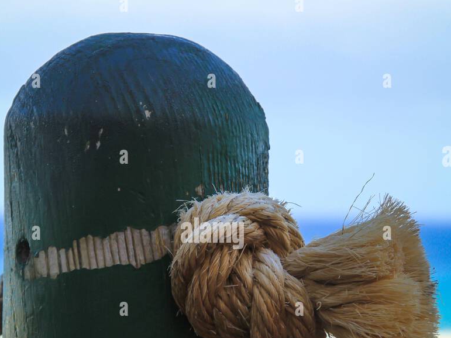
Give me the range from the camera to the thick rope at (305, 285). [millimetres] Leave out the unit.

589

